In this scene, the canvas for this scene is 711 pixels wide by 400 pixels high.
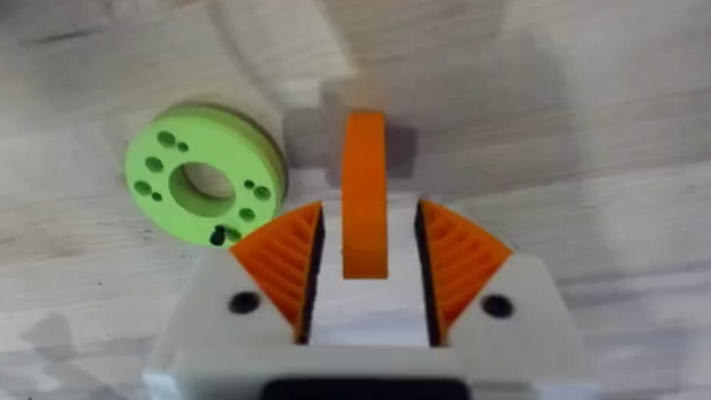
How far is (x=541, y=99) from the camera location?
0.742 ft

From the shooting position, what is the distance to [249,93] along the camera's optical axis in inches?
9.18

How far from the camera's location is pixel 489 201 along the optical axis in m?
0.264

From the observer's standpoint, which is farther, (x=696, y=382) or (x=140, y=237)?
(x=696, y=382)

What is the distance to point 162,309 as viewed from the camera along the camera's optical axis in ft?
1.101

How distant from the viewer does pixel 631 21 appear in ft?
0.665

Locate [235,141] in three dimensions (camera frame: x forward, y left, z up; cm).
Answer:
(22.8, 6.5, 3.2)

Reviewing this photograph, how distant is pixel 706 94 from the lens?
0.722 ft

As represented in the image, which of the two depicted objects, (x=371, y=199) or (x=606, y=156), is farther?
(x=606, y=156)

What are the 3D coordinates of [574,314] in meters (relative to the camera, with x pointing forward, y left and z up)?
(0.315, -0.165, -0.086)

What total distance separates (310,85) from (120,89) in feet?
0.350

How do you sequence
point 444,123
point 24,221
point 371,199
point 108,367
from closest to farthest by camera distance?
point 371,199 → point 444,123 → point 24,221 → point 108,367

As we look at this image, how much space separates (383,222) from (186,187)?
14.2cm

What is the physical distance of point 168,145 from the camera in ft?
0.764

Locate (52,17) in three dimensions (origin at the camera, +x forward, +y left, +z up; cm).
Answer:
(21.6, 15.5, 9.4)

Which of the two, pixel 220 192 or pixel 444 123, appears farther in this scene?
pixel 220 192

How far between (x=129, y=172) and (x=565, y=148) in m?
0.251

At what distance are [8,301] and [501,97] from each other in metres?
0.398

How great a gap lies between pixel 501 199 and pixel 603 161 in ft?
0.201

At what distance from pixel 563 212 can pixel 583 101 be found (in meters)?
0.073

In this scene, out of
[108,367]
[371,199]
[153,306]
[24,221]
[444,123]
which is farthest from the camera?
[108,367]

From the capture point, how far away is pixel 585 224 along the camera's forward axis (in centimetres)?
26.9

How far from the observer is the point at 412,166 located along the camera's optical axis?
25.3 centimetres
